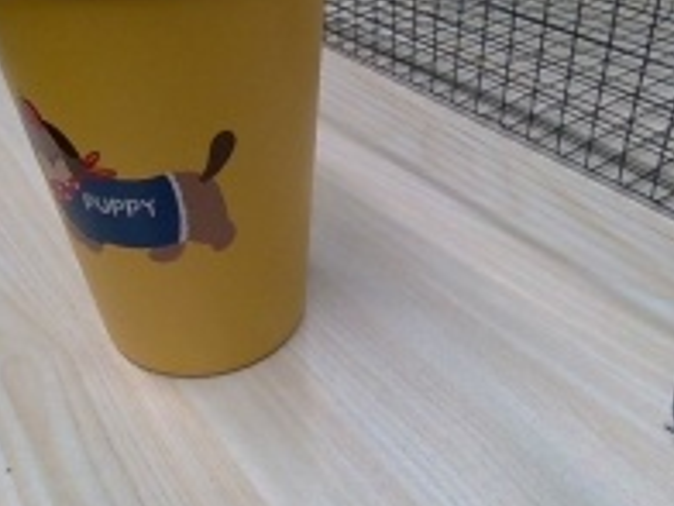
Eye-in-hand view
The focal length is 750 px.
Which object has the greater depth, point (534, 407) or the cup seen at (149, 115)? Answer: Point (534, 407), I'd say.
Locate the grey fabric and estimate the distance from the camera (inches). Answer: This photo doesn't show any grey fabric.
Which one is deeper in the image, point (661, 84) or point (620, 242)? Answer: That's point (661, 84).
